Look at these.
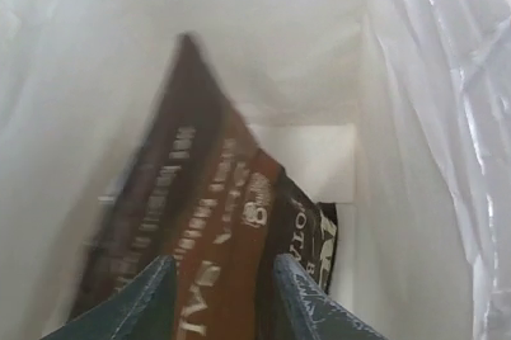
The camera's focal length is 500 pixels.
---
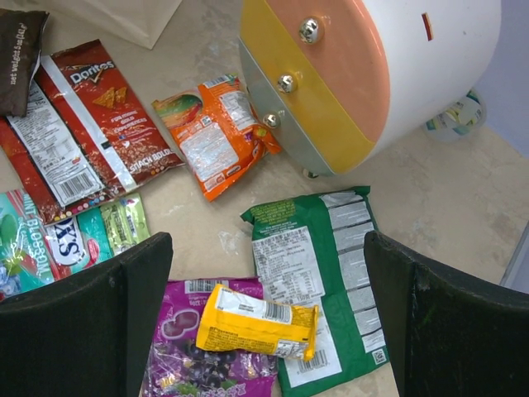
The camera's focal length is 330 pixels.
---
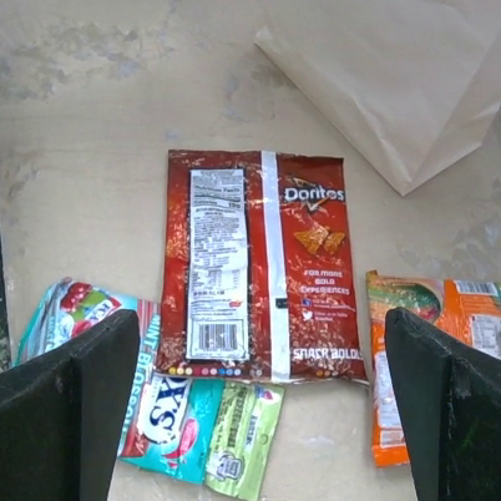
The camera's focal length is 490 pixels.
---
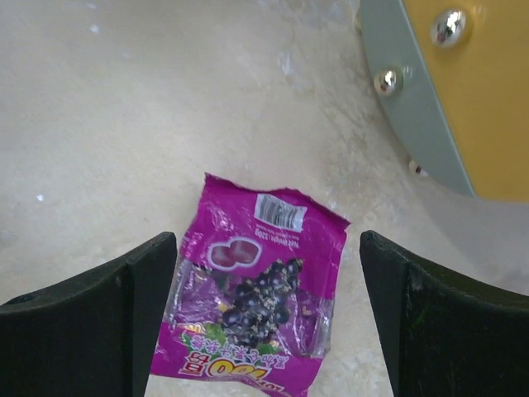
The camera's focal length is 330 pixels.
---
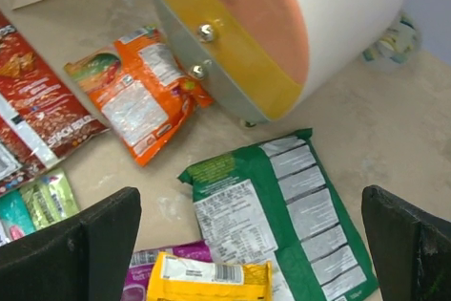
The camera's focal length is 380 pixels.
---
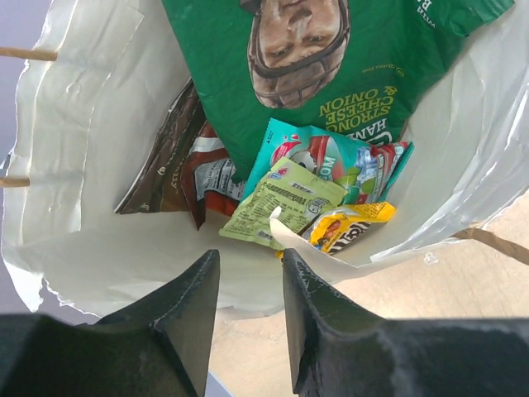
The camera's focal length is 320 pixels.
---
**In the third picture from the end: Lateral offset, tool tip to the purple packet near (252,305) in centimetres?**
1.2 cm left.

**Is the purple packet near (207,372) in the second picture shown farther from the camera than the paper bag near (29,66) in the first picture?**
Yes.

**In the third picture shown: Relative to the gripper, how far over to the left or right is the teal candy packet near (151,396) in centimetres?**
8.7 cm left.

